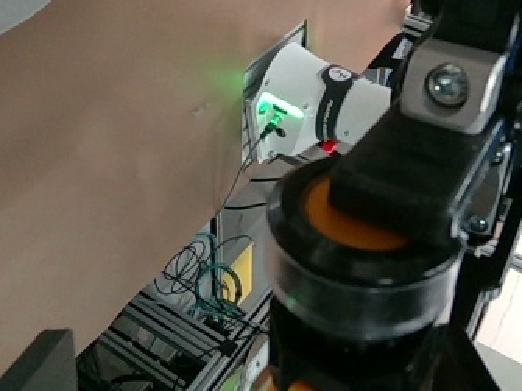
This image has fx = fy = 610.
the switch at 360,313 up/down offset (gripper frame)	3 cm up.
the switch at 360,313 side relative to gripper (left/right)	Right.
